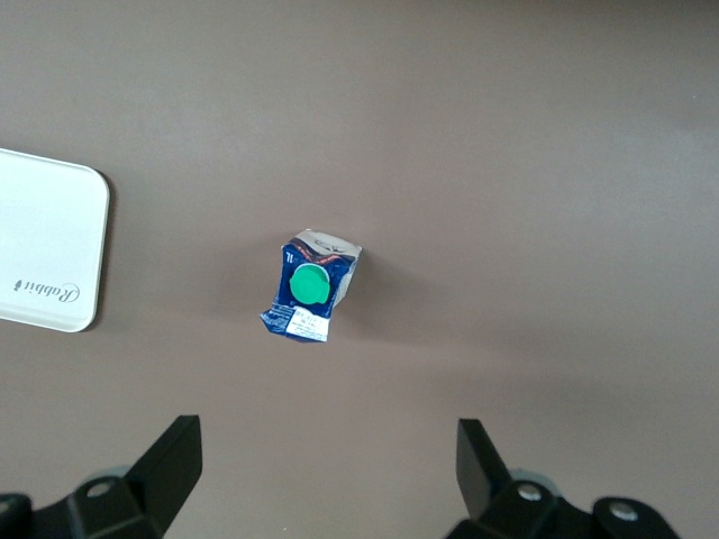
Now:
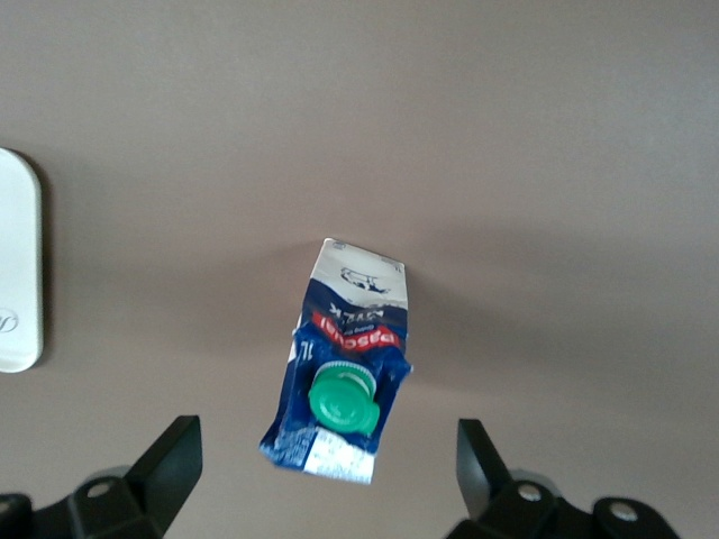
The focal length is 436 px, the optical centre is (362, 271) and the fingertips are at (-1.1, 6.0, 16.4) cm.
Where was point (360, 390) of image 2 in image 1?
[319, 275]
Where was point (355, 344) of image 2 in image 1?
[319, 262]
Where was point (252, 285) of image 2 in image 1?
[252, 263]
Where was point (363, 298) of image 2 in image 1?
[328, 252]
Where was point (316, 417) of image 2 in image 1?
[294, 296]
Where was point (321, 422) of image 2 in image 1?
[297, 299]
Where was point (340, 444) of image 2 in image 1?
[308, 315]
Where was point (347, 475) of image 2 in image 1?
[312, 333]
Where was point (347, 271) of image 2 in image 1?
[319, 241]
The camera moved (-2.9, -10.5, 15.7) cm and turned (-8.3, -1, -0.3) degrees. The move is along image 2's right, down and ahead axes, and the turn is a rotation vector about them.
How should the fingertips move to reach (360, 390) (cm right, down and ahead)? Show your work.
Same point in image 1: (319, 275)
Lens distortion: small
With the camera's turn undone = (319, 275) rotated by (8.3, 1, 0.3) degrees = (326, 211)
Parallax in y = 211 - 390 = -179 px
Pixels from centre = 211 - 271 = -60 px
Depth = (focal length * move down - pixels from centre * move ahead) / parallax = (436 * (-10.5) - (-60) * 15.7) / (-179) = (-4578 - (-942)) / (-179) = -3636 / (-179) = 20.3 cm
Right of the camera = (x - centre x) * depth / focal length = (360 - 362) * 20.3 / 436 = -0.1 cm
Down from the camera = (y - centre y) * depth / focal length = (390 - 271) * 20.3 / 436 = 5.5 cm
Offset = (right, down, depth) - fingertips = (-0.1, 5.5, 20.3) - (-1.1, 6.0, 16.4) = (1.0, -0.5, 3.9) cm
Between the fingers? no
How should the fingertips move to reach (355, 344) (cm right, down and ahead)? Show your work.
Same point in image 1: (319, 262)
Lens distortion: small
With the camera's turn undone = (319, 262) rotated by (8.3, 1, 0.3) degrees = (326, 198)
Parallax in y = 198 - 344 = -146 px
Pixels from centre = 198 - 271 = -73 px
Depth = (focal length * move down - pixels from centre * move ahead) / parallax = (436 * (-10.5) - (-73) * 15.7) / (-146) = (-4578 - (-1146.1)) / (-146) = -3431.9 / (-146) = 23.5 cm
Right of the camera = (x - centre x) * depth / focal length = (355 - 362) * 23.5 / 436 = -0.4 cm
Down from the camera = (y - centre y) * depth / focal length = (344 - 271) * 23.5 / 436 = 3.9 cm
Offset = (right, down, depth) - fingertips = (-0.4, 3.9, 23.5) - (-1.1, 6.0, 16.4) = (0.7, -2.1, 7.1) cm
Between the fingers? no
